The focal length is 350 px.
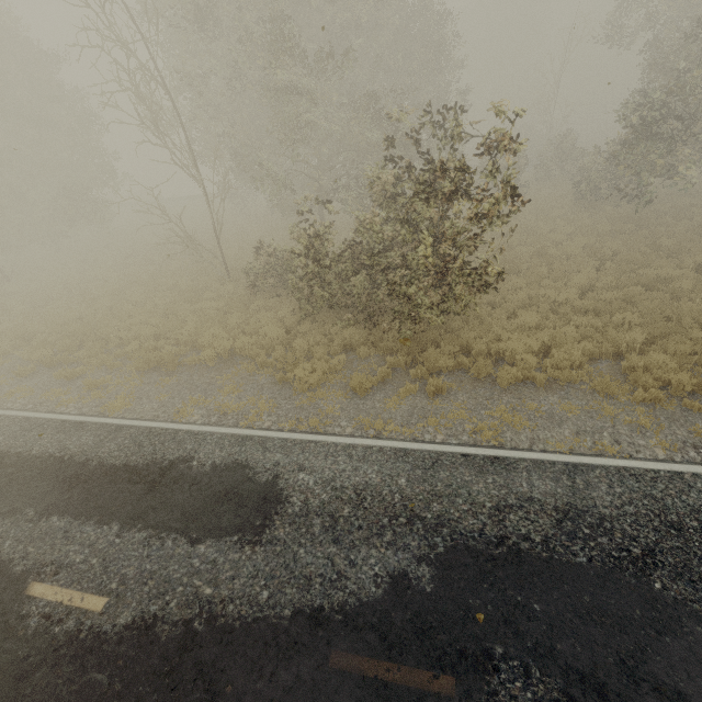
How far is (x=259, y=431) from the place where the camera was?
8023 millimetres

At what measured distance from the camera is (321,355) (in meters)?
10.2

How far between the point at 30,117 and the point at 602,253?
3064 centimetres

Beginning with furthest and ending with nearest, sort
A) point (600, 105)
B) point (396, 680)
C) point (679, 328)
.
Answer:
point (600, 105) > point (679, 328) > point (396, 680)

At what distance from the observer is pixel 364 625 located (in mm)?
4621

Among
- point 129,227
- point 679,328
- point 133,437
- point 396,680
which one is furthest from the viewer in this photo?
point 129,227

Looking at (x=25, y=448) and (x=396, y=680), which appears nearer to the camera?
(x=396, y=680)

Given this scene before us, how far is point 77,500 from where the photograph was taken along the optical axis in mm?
6852

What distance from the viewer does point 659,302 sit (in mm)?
9977

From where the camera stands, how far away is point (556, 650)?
420cm

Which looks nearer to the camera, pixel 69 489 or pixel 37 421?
pixel 69 489

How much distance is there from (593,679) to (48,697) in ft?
21.5

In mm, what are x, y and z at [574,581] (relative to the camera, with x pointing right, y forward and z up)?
(3038, 4777, -3143)

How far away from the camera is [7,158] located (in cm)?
2034

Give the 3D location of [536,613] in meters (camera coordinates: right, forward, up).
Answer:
(2.40, 4.52, -3.39)

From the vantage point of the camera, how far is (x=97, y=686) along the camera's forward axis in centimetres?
442

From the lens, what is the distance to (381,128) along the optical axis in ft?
56.7

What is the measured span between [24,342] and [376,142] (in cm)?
1800

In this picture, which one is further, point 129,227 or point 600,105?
point 600,105

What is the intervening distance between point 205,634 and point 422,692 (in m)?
2.88

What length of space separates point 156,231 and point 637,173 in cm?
2977
